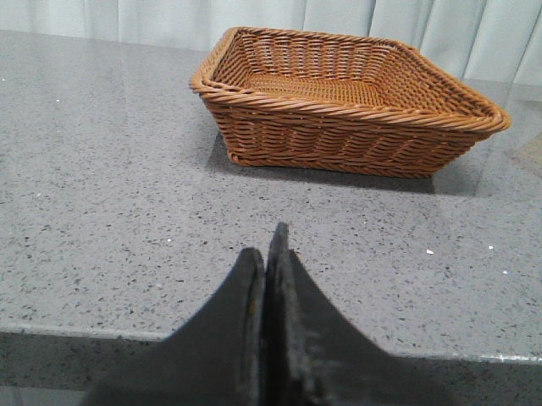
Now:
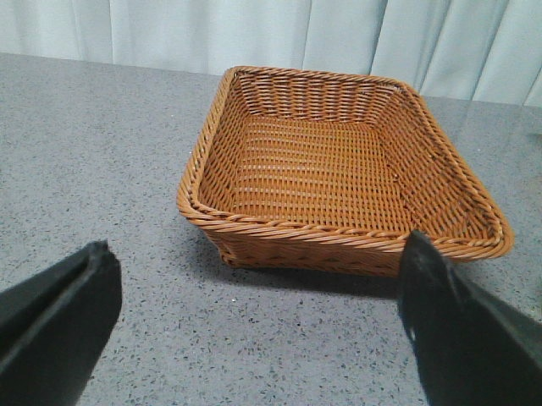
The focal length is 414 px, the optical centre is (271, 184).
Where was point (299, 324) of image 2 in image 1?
[308, 202]
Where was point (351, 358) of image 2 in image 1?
[359, 224]
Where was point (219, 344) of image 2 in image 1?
[232, 210]
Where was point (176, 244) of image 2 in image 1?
[186, 149]
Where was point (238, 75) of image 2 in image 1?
[241, 34]
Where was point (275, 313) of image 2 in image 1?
[284, 194]
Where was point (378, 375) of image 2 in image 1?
[387, 235]
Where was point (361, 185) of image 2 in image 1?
hidden
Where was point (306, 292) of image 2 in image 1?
[313, 183]
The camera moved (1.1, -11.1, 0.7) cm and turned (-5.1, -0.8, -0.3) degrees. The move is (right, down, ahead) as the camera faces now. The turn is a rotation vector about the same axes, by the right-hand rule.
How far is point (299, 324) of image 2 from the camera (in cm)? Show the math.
Same point in image 1: (308, 202)
Lens distortion: small
Corrected for the turn = (308, 202) rotated by (5.1, 0.8, 0.3) degrees = (314, 165)
Parallax in y = 165 − 324 = -159 px
Pixels from centre = 165 − 184 = -19 px
Depth = (focal length × move down − pixels from centre × move ahead) ÷ parallax = (414 × (-11.1) − (-19) × 0.7) ÷ (-159) = (-4595.4 − (-13.3)) ÷ (-159) = -4582.1 ÷ (-159) = 28.8 cm
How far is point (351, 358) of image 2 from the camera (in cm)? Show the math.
Same point in image 1: (359, 224)
Lens distortion: small
Corrected for the turn = (359, 224) rotated by (5.1, 0.8, 0.3) degrees = (365, 188)
Parallax in y = 188 − 358 = -170 px
Pixels from centre = 188 − 184 = 4 px
Depth = (focal length × move down − pixels from centre × move ahead) ÷ parallax = (414 × (-11.1) − 4 × 0.7) ÷ (-170) = (-4595.4 − 2.8) ÷ (-170) = -4598.2 ÷ (-170) = 27.0 cm
